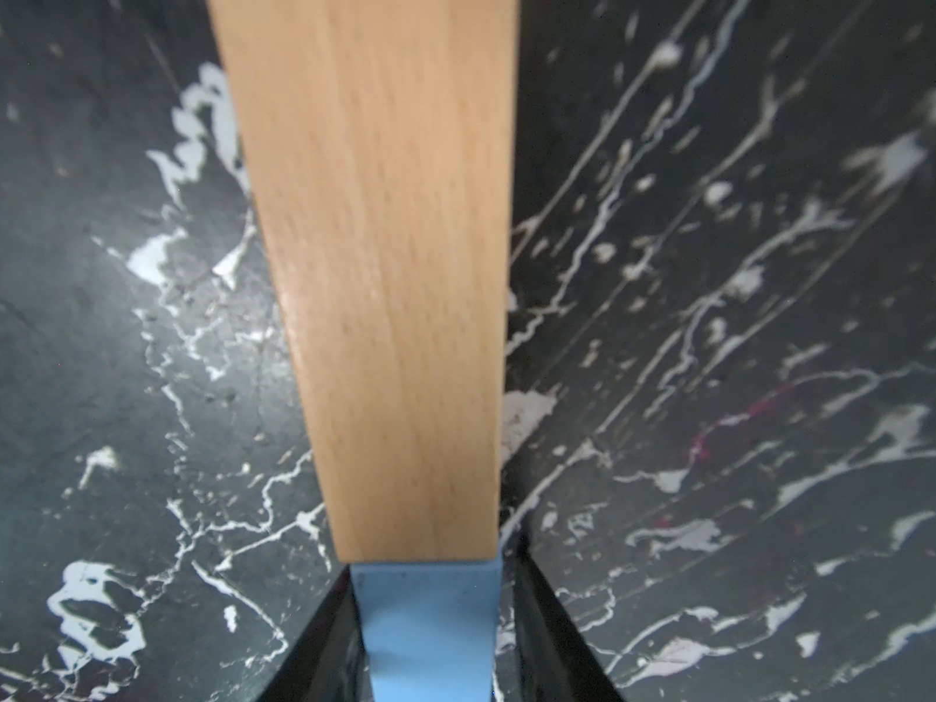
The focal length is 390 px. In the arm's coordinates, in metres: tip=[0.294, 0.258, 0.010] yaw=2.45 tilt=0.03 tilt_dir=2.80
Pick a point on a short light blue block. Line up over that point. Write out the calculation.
Short light blue block: pixel (428, 605)
Going straight down, the gripper lands at: (443, 580)
Error right in the picture ≈ -0.002 m
Error up in the picture ≈ 0.012 m (measured in the arm's xy plane; from this camera angle, the point appears below the landing spot)
Picture right, in the arm's axes = (cos(yaw), sin(yaw)) = (cos(2.45), sin(2.45)) = (-0.770, 0.638)
Picture up, in the arm's axes = (-sin(yaw), cos(yaw)) = (-0.638, -0.770)
Move = error right × picture right + error up × picture up = -0.002 × (-0.770, 0.638) + 0.012 × (-0.638, -0.770) = (-0.006, -0.011) m
Target = tip + move = (0.294, 0.258) + (-0.006, -0.011) = (0.288, 0.247) m
Length of the move = √((-0.006)² + (-0.011)²) = 0.013 m
Lined up before the move (within 0.02 m)? 0.013 < 0.02, so yes
